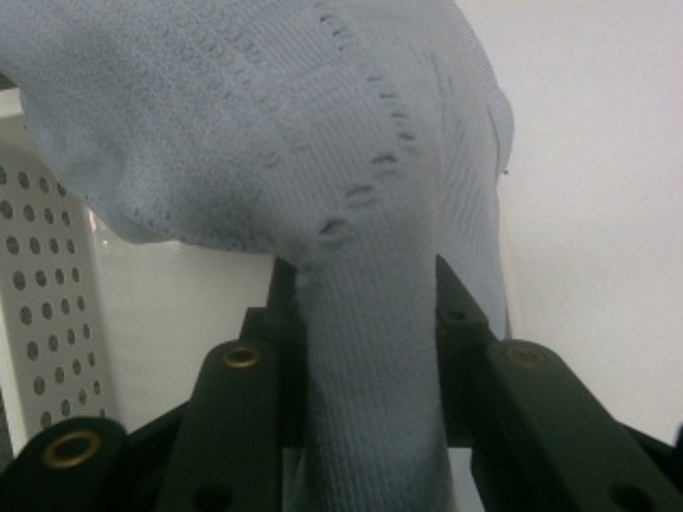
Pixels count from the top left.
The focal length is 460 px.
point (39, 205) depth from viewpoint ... 8.2 in
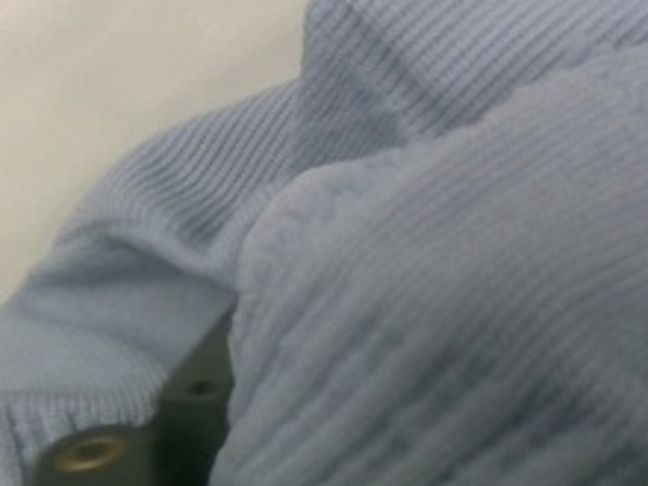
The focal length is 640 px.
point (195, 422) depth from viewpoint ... 2.9 in
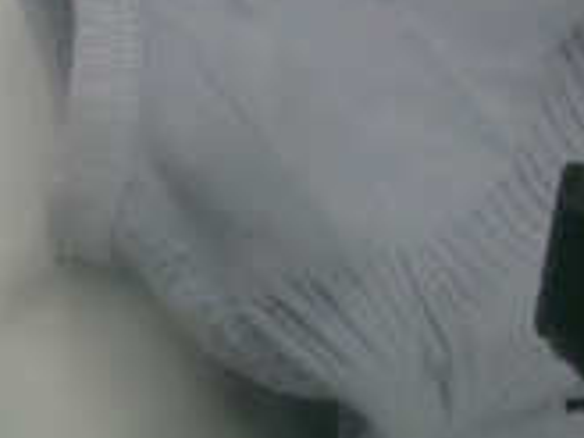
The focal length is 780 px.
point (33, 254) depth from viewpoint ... 6.0 in
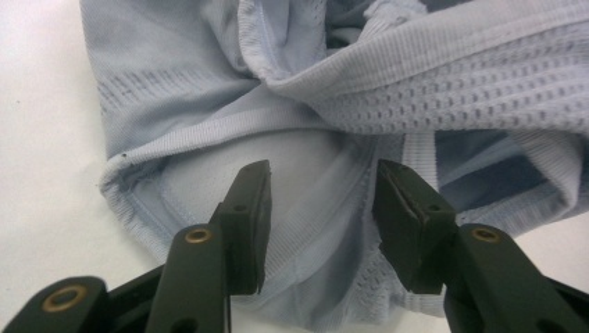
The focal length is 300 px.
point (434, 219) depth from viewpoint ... 2.8 in
